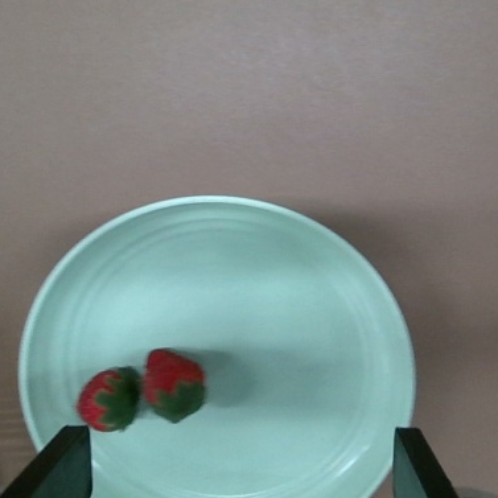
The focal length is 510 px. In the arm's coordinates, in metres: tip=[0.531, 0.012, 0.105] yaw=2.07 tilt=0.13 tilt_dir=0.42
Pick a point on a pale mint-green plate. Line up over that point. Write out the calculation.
Pale mint-green plate: at (235, 282)
Spot straight below the gripper: (258, 318)
Offset right in the picture ≈ -0.012 m
Offset up in the picture ≈ 0.020 m
Picture right, in the arm's axes = (cos(yaw), sin(yaw)) = (cos(2.07), sin(2.07)) = (-0.479, 0.878)
Picture up, in the arm's axes = (-sin(yaw), cos(yaw)) = (-0.878, -0.479)
Move = offset right × picture right + offset up × picture up = -0.012 × (-0.479, 0.878) + 0.020 × (-0.878, -0.479) = (-0.012, -0.020) m
Target = tip + move = (0.531, 0.012) + (-0.012, -0.020) = (0.519, -0.008) m
Length of the move = √((-0.012)² + (-0.020)²) = 0.023 m
Lined up before moving (within 0.02 m)? 0.023 ≥ 0.02, so no
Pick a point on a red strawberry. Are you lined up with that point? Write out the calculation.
Red strawberry: at (108, 398)
Spot straight below the gripper: (258, 318)
Offset right in the picture ≈ -0.074 m
Offset up in the picture ≈ -0.030 m
Picture right, in the arm's axes = (cos(yaw), sin(yaw)) = (cos(2.07), sin(2.07)) = (-0.479, 0.878)
Picture up, in the arm's axes = (-sin(yaw), cos(yaw)) = (-0.878, -0.479)
Move = offset right × picture right + offset up × picture up = -0.074 × (-0.479, 0.878) + (-0.030) × (-0.878, -0.479) = (0.062, -0.051) m
Target = tip + move = (0.531, 0.012) + (0.062, -0.051) = (0.593, -0.039) m
Length of the move = √(0.062² + (-0.051)²) = 0.080 m
Lined up (within 0.02 m)? 0.080 ≥ 0.02, so no
